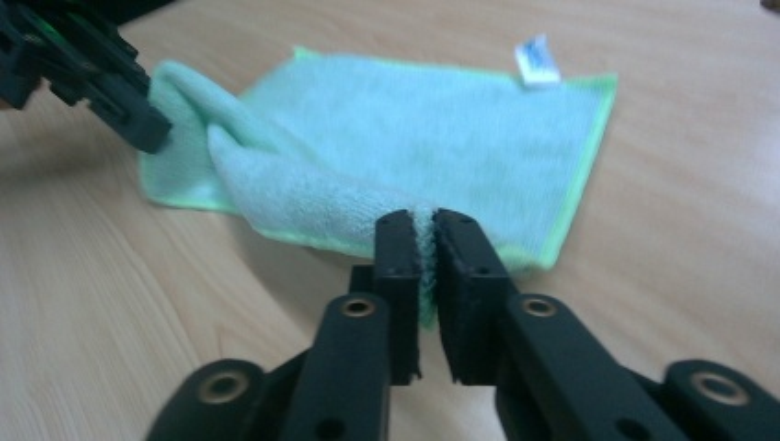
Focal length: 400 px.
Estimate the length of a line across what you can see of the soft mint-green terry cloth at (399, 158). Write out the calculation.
Real size ≈ 23.4 cm
Edge pixels: (168, 140), (587, 174)
Size in the image = √((587 − 168)² + (174 − 140)²) = 420 px
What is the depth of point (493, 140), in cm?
23.2
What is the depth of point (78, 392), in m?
0.18
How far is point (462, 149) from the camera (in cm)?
23.2
